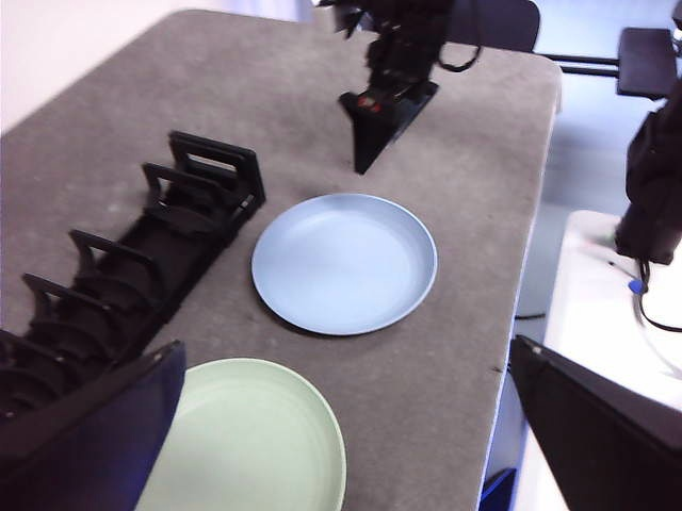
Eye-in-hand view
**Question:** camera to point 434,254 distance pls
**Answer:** The depth is 52.8cm.

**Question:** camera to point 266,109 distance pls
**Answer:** The depth is 76.4cm.

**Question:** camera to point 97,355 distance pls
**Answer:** The depth is 46.3cm.

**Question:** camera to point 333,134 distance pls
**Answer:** The depth is 71.4cm.

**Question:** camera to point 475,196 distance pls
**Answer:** The depth is 61.2cm.

